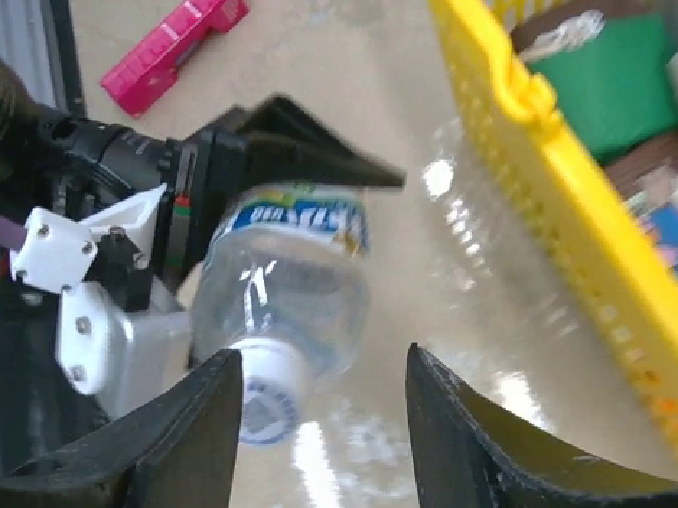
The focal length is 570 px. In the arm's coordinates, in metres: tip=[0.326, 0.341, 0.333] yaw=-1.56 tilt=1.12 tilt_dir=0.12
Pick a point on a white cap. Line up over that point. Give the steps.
White cap: at (276, 368)
Going straight down, the gripper lands at: (415, 405)
Offset right in the picture: about -0.016 m
Offset up in the picture: about -0.001 m
Picture right, in the arm's axes = (cos(yaw), sin(yaw)) = (cos(-1.56), sin(-1.56)) = (0.011, -1.000)
Picture up, in the arm's axes = (-sin(yaw), cos(yaw)) = (1.000, 0.011)
Move = offset right * picture right + offset up * picture up = -0.016 * (0.011, -1.000) + (-0.001) * (1.000, 0.011) = (-0.001, 0.016) m
Target = tip + move = (0.326, 0.341) + (-0.001, 0.016) = (0.325, 0.357) m
Distance to move = sqrt((-0.001)^2 + 0.016^2) = 0.016 m
Lined up before moving (within 0.02 m)? 0.016 < 0.02, so yes
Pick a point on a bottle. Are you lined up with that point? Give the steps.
Bottle: at (282, 298)
Going straight down, the gripper lands at: (415, 405)
Offset right in the picture: about -0.021 m
Offset up in the picture: about 0.024 m
Picture right, in the arm's axes = (cos(yaw), sin(yaw)) = (cos(-1.56), sin(-1.56)) = (0.011, -1.000)
Picture up, in the arm's axes = (-sin(yaw), cos(yaw)) = (1.000, 0.011)
Move = offset right * picture right + offset up * picture up = -0.021 * (0.011, -1.000) + 0.024 * (1.000, 0.011) = (0.024, 0.021) m
Target = tip + move = (0.326, 0.341) + (0.024, 0.021) = (0.350, 0.362) m
Distance to move = sqrt(0.024^2 + 0.021^2) = 0.032 m
Lined up (within 0.02 m)? 0.032 >= 0.02, so no
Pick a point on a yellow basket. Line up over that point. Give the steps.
Yellow basket: at (599, 228)
Going straight down, the gripper lands at: (415, 405)
Offset right in the picture: about 0.092 m
Offset up in the picture: about 0.057 m
Picture right, in the arm's axes = (cos(yaw), sin(yaw)) = (cos(-1.56), sin(-1.56)) = (0.011, -1.000)
Picture up, in the arm's axes = (-sin(yaw), cos(yaw)) = (1.000, 0.011)
Move = offset right * picture right + offset up * picture up = 0.092 * (0.011, -1.000) + 0.057 * (1.000, 0.011) = (0.058, -0.091) m
Target = tip + move = (0.326, 0.341) + (0.058, -0.091) = (0.384, 0.250) m
Distance to move = sqrt(0.058^2 + (-0.091)^2) = 0.108 m
Lined up before moving (within 0.02 m)? 0.108 >= 0.02, so no
